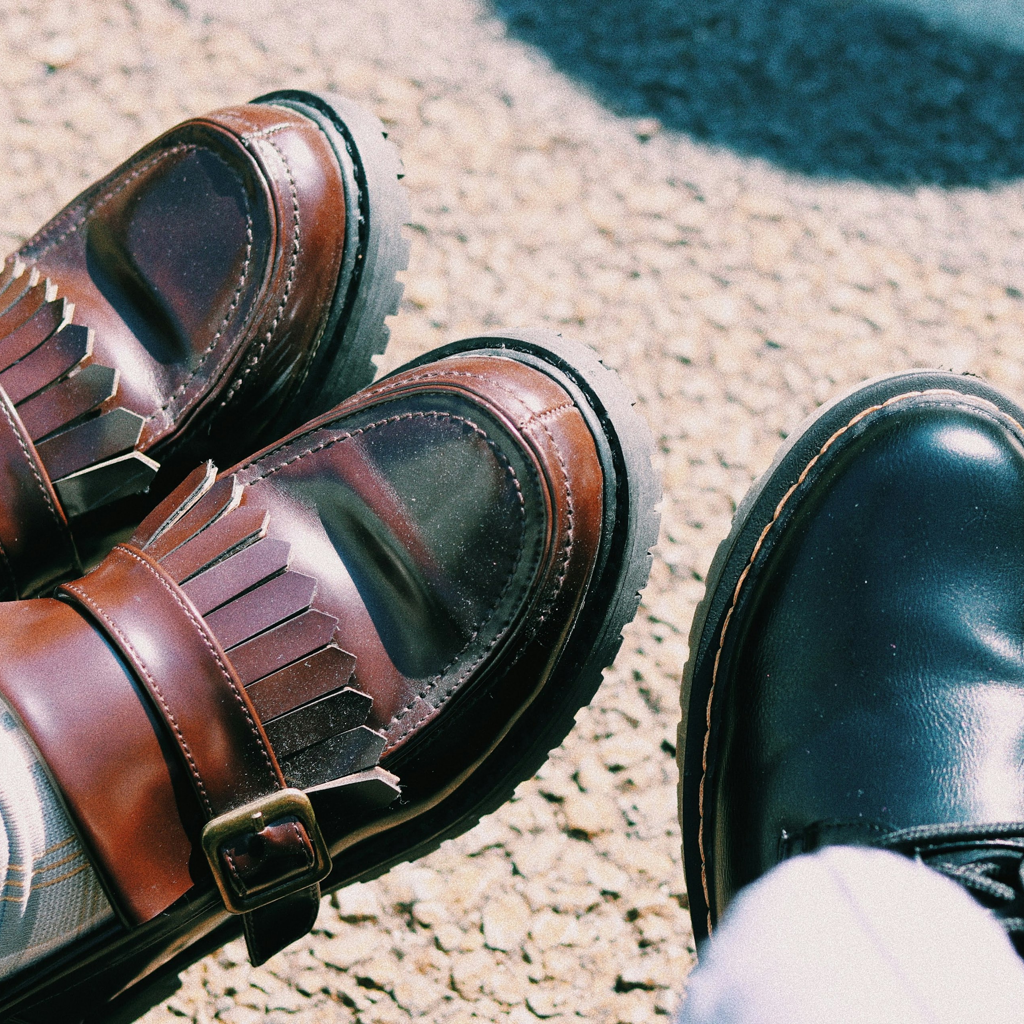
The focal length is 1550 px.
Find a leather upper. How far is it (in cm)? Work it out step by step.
Pixel: (899, 645)
Edge pixels: (719, 908), (1019, 429)
Size in pixels = sqrt((1019 - 719)^2 + (908 - 429)^2) = 565 px
True size: about 14.8 cm
Depth = focal length * true size / size in pixels = 1550 * 14.8 / 565 = 40.6 cm
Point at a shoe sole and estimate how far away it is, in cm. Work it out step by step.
Pixel: (750, 541)
Edge pixels: (690, 909), (943, 375)
Size in pixels = sqrt((943 - 690)^2 + (909 - 375)^2) = 591 px
True size: about 16.2 cm
Depth = focal length * true size / size in pixels = 1550 * 16.2 / 591 = 42.5 cm
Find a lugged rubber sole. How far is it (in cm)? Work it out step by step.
Pixel: (585, 633)
Edge pixels: (433, 849), (618, 379)
Size in pixels = sqrt((618 - 433)^2 + (849 - 379)^2) = 505 px
True size: about 13.5 cm
Depth = focal length * true size / size in pixels = 1550 * 13.5 / 505 = 41.4 cm
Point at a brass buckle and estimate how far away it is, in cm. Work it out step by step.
Pixel: (254, 825)
Edge pixels: (215, 879), (314, 817)
Size in pixels = sqrt((314 - 215)^2 + (879 - 817)^2) = 117 px
True size: about 2.6 cm
Depth = focal length * true size / size in pixels = 1550 * 2.6 / 117 = 34.4 cm
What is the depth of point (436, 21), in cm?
53.4
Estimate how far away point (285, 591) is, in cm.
36.4
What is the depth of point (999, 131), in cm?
52.3
